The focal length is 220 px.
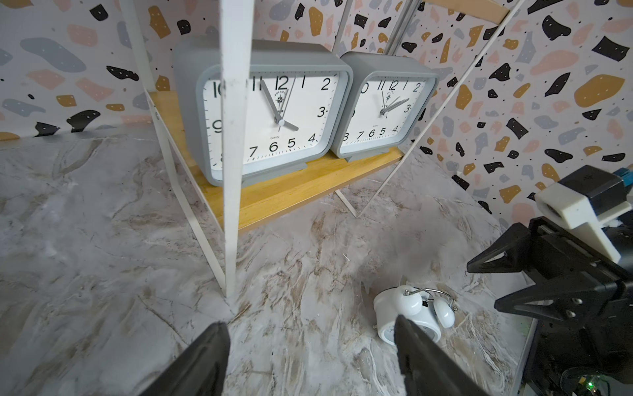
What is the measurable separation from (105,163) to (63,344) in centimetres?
25.0

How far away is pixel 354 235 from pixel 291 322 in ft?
0.632

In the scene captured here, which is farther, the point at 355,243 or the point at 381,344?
the point at 355,243

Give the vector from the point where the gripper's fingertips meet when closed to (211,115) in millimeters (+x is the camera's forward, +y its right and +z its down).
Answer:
(54, -68, -107)

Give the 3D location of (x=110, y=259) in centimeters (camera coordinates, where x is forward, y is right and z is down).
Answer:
(28.8, -26.3, 6.5)

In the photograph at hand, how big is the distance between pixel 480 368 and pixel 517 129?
0.560 metres

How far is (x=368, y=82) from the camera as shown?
8.54 inches

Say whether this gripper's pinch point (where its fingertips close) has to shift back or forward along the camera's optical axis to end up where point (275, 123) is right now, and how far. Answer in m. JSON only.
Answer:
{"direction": "forward", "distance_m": 0.092}

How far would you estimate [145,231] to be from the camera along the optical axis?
32.1 centimetres

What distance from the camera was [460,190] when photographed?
0.651m

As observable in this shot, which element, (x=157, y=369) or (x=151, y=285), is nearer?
(x=157, y=369)

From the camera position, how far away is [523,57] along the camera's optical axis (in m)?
0.538

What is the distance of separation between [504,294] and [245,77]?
617 mm

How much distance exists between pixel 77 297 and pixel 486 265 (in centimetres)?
50.2

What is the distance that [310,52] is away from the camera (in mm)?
185

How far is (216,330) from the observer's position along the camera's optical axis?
3.36 inches

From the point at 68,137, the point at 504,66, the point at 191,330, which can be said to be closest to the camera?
the point at 191,330

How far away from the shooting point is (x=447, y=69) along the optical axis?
65.3 cm

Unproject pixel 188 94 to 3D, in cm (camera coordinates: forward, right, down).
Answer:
(14.5, -8.2, -6.8)

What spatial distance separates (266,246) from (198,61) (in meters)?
0.271

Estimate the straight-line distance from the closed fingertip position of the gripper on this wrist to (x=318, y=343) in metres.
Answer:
0.247

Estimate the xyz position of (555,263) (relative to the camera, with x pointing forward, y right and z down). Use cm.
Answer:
(24.9, 27.3, 6.0)

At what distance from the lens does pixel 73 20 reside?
1.001 ft

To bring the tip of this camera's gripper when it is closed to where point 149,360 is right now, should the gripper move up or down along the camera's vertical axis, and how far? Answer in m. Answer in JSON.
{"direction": "down", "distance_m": 0.109}

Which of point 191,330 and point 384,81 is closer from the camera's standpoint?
point 384,81

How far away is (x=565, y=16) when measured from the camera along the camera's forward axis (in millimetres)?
476

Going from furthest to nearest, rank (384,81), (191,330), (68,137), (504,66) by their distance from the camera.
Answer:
(504,66) > (68,137) > (191,330) > (384,81)
